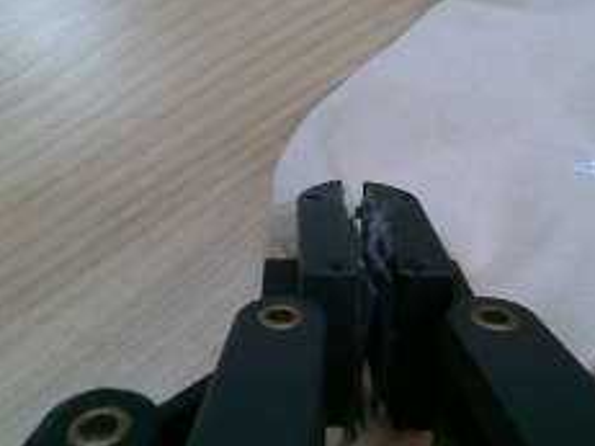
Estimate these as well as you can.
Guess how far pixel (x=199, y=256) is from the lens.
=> 4.9 inches.
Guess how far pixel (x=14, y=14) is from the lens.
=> 6.4 inches.
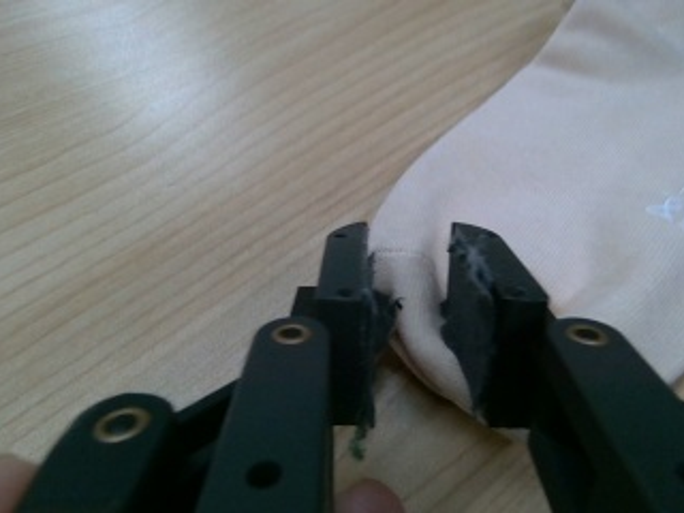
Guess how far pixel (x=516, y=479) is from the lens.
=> 3.7 inches.
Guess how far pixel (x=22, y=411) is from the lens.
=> 4.1 inches.
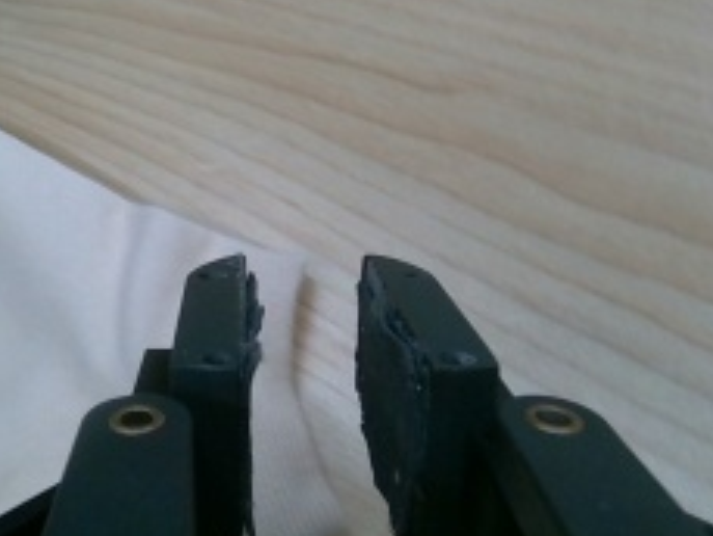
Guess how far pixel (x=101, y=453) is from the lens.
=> 2.4 inches.
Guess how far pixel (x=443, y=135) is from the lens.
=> 6.8 inches.
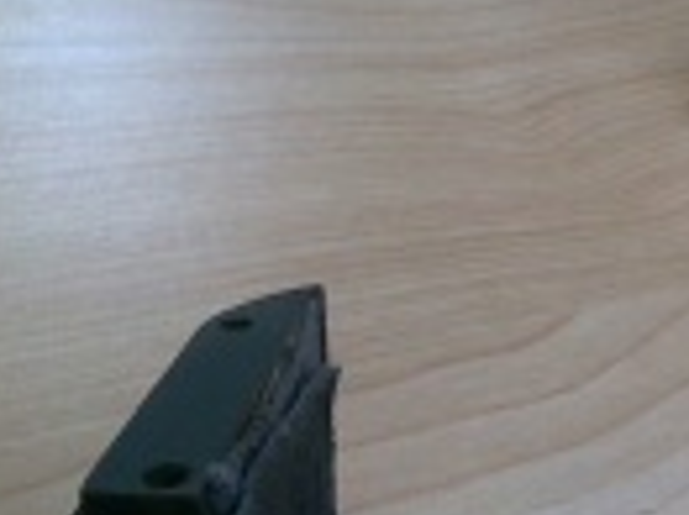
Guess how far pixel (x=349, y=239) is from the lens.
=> 7.1 inches.
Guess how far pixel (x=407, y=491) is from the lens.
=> 5.8 inches.
